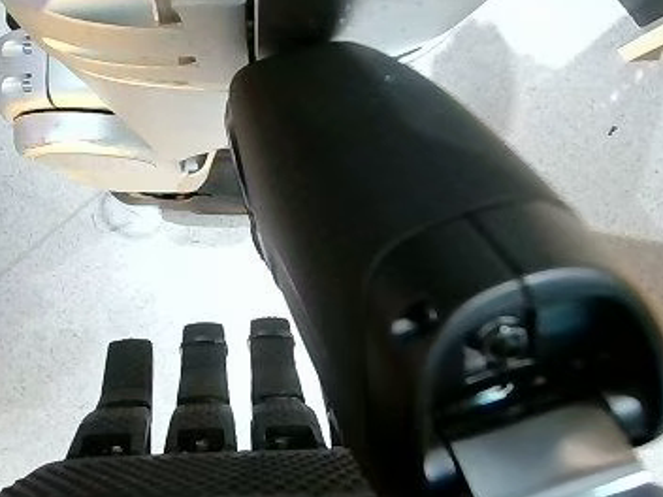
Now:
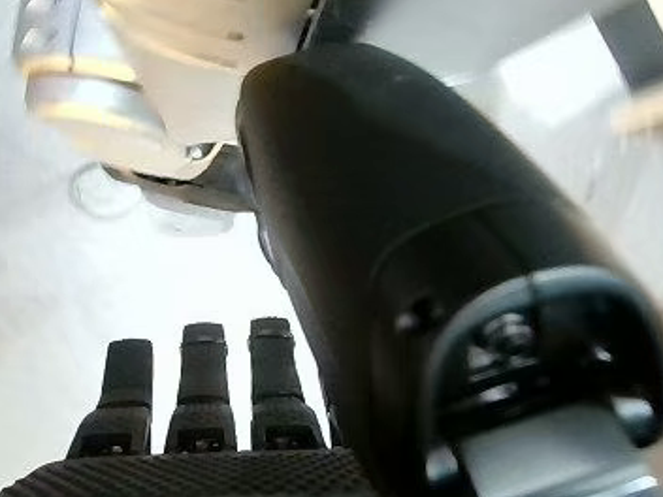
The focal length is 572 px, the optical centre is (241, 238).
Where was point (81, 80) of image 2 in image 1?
[63, 113]
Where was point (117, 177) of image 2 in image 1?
[129, 201]
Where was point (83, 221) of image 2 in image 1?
[106, 249]
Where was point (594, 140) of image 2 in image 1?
[606, 72]
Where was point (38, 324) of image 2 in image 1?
[79, 356]
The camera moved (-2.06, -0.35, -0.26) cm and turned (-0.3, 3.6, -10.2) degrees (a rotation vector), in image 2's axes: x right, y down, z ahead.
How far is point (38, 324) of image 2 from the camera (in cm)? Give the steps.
Same point in image 1: (79, 356)
Lens distortion: small
Corrected for the turn = (79, 356) rotated by (0.3, -3.6, 10.2) degrees = (21, 321)
Parallax in x = 21 - 38 = -17 px
Pixels from centre = 21 - 241 = -220 px
Depth = (focal length * move right - pixels from centre * move ahead) / parallax = (572 * (-2.06) - (-220) * (-0.26)) / (-17) = (-1178.32 - 57.2) / (-17) = -1235.52 / (-17) = 72.7 cm
